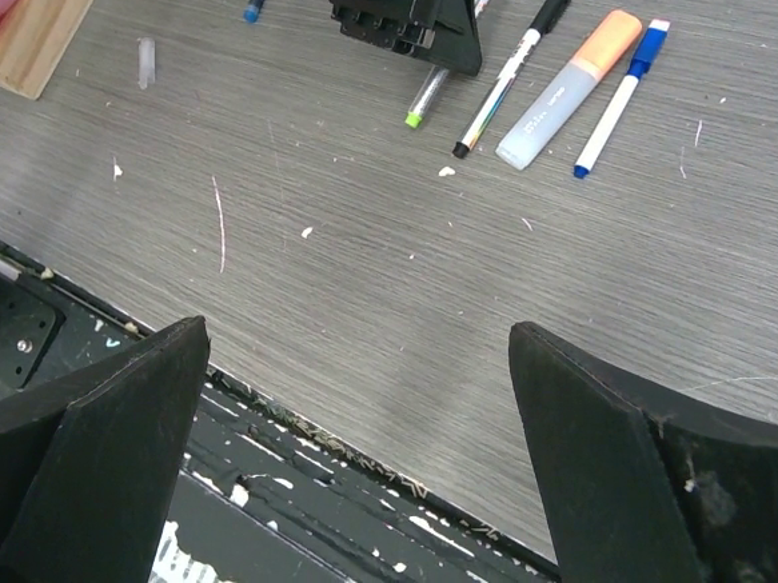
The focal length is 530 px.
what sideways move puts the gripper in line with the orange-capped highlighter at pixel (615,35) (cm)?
Right by 16cm
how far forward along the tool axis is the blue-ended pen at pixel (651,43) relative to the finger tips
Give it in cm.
23cm
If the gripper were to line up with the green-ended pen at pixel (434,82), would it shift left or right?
Right
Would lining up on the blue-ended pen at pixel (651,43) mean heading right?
Yes
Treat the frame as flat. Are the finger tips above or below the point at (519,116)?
Below
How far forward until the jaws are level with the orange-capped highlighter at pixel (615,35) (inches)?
9in
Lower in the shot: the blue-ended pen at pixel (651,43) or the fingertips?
The fingertips
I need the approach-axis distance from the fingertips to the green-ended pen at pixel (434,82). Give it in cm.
25cm
